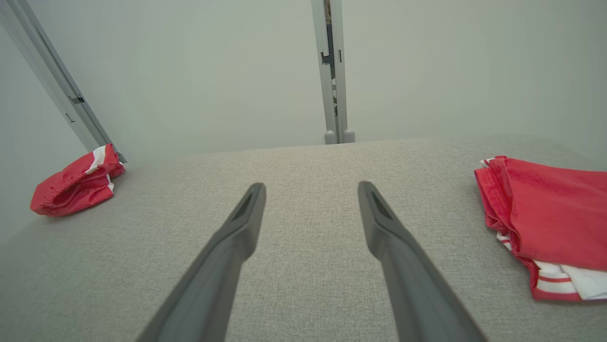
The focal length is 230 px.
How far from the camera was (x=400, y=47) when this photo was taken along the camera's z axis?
0.678 metres

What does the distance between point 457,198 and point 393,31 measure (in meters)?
0.558

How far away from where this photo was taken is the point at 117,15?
733 mm

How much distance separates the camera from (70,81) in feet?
2.880

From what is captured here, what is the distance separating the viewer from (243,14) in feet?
2.288

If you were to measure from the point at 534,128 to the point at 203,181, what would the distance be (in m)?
0.971

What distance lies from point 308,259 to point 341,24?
0.677m

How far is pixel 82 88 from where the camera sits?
0.896 meters

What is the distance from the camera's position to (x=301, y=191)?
36.7cm

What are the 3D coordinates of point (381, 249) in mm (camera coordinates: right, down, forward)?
(27, 28, 81)

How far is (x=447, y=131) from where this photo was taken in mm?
784

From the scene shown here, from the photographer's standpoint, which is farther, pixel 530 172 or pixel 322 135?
pixel 322 135

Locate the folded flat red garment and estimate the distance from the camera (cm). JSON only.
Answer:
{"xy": [550, 213], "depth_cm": 23.5}

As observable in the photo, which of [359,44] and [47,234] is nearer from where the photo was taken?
[47,234]

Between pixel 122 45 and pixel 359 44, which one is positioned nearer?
pixel 359 44

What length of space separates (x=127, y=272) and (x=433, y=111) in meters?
0.861

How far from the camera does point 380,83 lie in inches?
29.39

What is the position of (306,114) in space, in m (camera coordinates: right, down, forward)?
(0.011, -0.201, 0.848)
